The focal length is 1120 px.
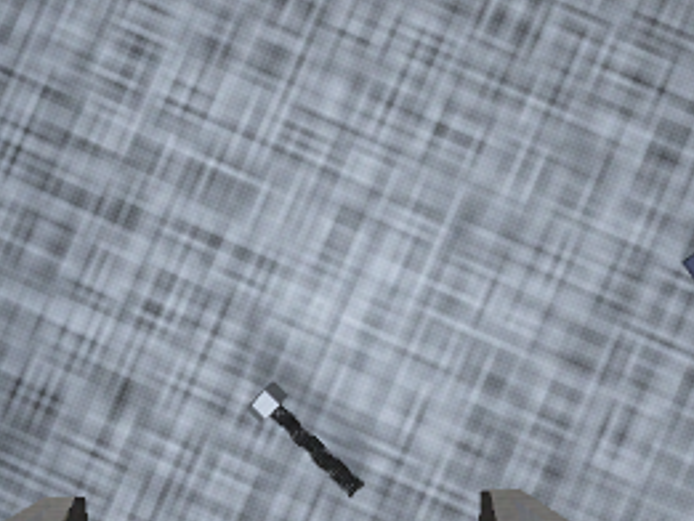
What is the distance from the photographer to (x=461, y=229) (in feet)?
0.855

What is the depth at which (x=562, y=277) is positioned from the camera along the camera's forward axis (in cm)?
25.9

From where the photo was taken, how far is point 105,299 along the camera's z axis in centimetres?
26.5

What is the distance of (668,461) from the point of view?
0.846 feet

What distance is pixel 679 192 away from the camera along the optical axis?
0.258 metres

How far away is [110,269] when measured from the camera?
265 millimetres

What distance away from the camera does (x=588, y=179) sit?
259mm

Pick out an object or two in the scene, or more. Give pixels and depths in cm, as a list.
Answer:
- bolt (301,437): 25.6 cm

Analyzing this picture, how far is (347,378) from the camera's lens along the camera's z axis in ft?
0.859
